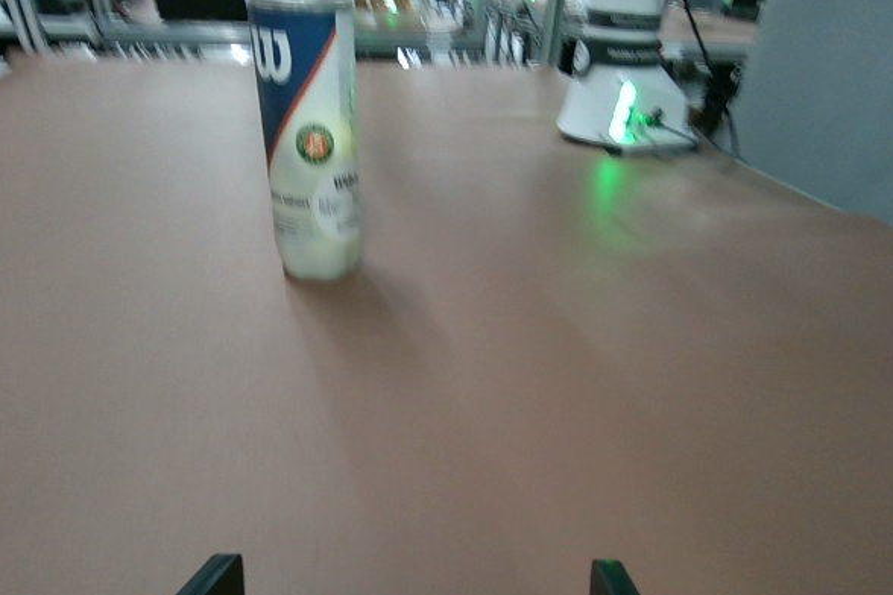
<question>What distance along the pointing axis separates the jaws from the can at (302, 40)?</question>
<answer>25.2 centimetres</answer>
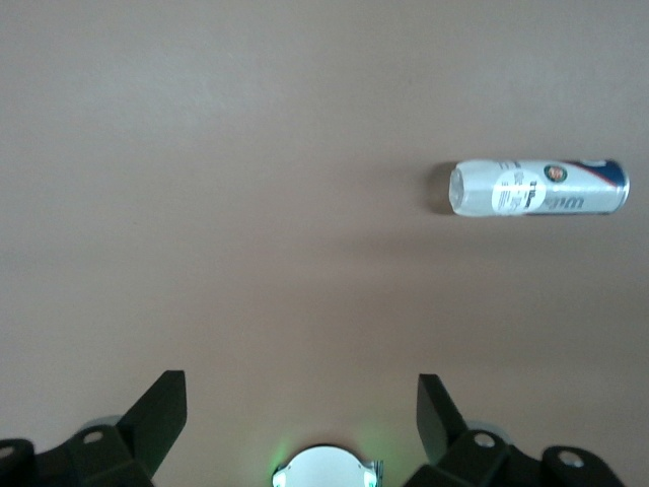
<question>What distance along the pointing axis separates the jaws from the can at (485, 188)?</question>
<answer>34.7 centimetres</answer>
